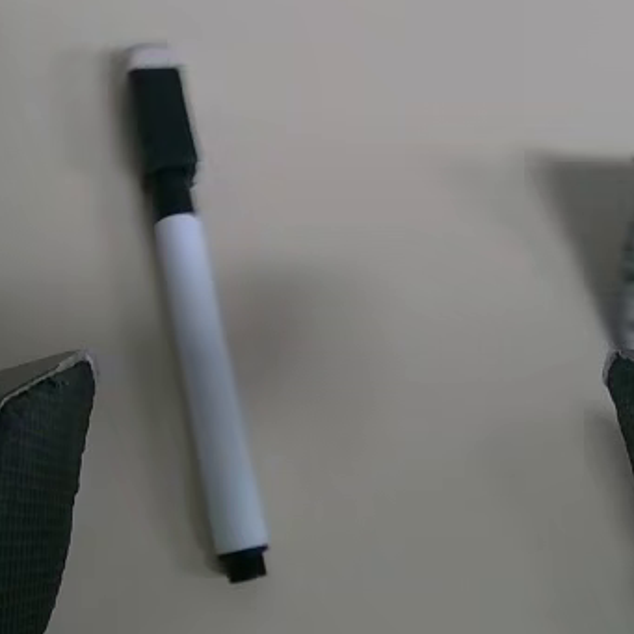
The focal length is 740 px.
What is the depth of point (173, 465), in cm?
14.0
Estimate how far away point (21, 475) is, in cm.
7.5
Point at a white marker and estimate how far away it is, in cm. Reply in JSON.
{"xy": [157, 79], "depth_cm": 16.2}
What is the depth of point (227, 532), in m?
0.137
